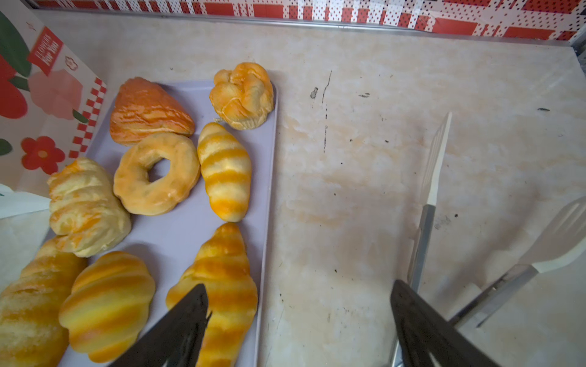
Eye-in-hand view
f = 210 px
Operator: does the lilac tray @ column 177, row 235 fall within 0.084m of gripper tips
Answer yes or no.
Robot: No
